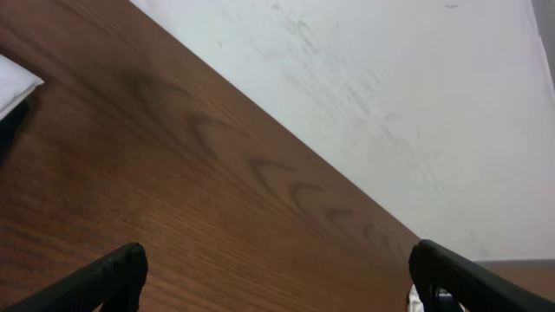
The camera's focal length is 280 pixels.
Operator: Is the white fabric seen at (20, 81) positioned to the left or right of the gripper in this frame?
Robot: left
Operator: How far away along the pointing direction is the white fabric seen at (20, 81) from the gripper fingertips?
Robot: 5.3 inches
